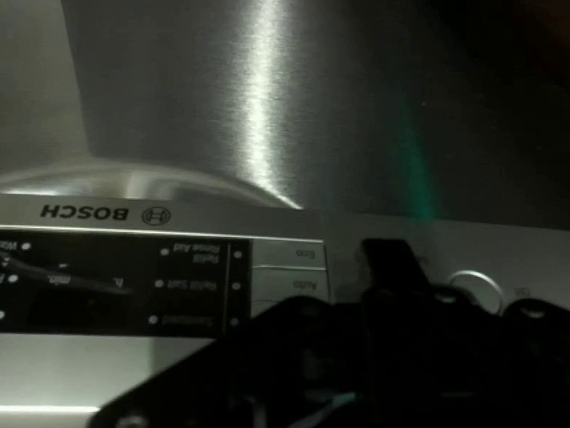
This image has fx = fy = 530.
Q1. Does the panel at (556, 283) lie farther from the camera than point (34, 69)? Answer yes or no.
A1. No

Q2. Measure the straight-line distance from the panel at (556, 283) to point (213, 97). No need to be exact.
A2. Just about 9 inches.

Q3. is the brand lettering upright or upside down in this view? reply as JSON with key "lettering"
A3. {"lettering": "upside down"}

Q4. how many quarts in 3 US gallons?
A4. 12 quarts

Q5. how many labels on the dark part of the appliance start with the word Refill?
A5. two

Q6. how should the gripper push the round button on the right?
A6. straight in, gently, with one fingertip

